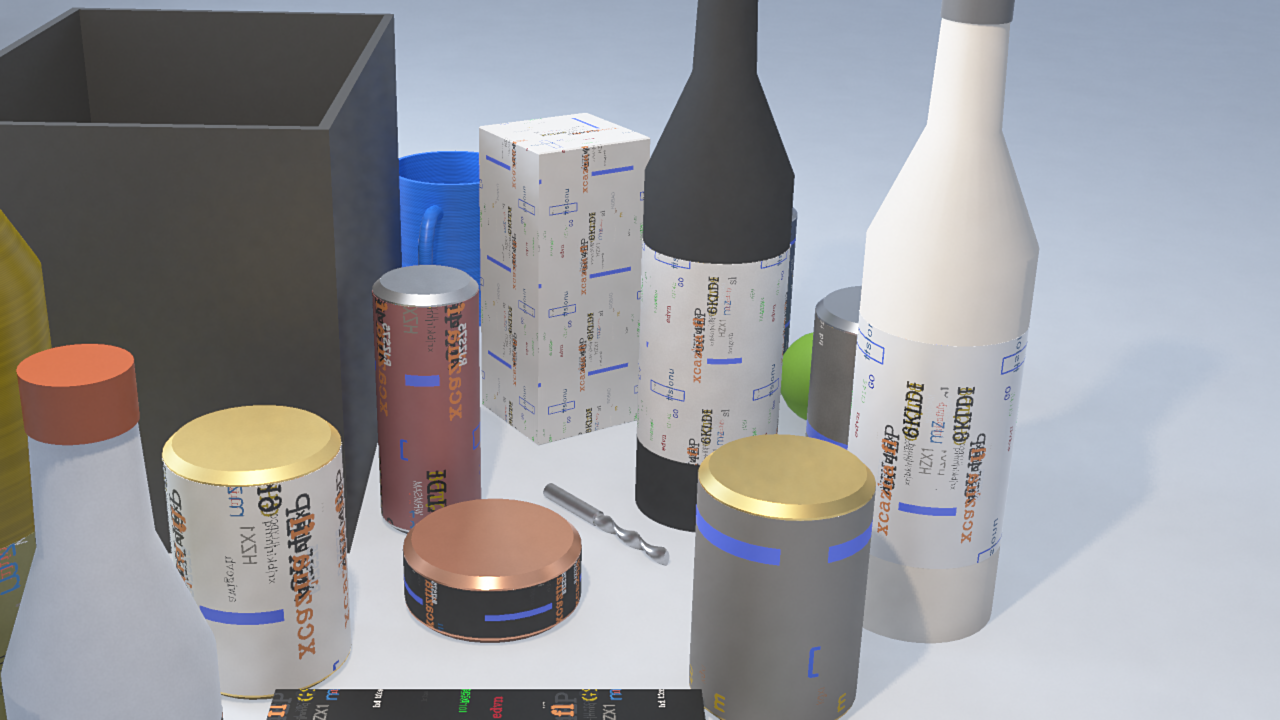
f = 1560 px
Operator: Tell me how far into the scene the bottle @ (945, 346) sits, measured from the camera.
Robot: The depth is 673 mm.
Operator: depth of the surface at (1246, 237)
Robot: I'd estimate 1336 mm.
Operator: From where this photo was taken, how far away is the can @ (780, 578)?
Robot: Close to 626 mm.
